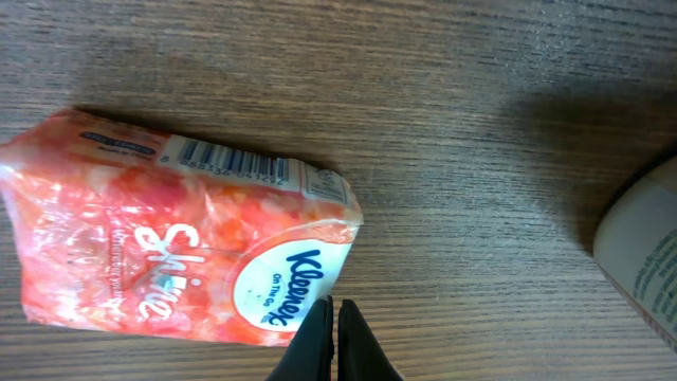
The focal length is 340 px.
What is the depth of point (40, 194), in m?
0.068
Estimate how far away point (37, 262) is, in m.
0.077
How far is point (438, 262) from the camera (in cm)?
12.6
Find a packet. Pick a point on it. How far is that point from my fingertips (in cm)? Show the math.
Where the fingertips would meet: pixel (334, 315), depth ≈ 9.5 cm
Packet: pixel (184, 234), depth ≈ 7.6 cm
Ahead = object depth − fingertip depth = 7.6 − 9.5 = -1.9 cm
Right of the fingertips ≈ -3.3 cm
Down from the fingertips ≈ -2.5 cm
Straight-line distance = √(ahead² + right² + down²) = √((-1.9)² + (-3.3)² + (-2.5)²) = 4.6 cm
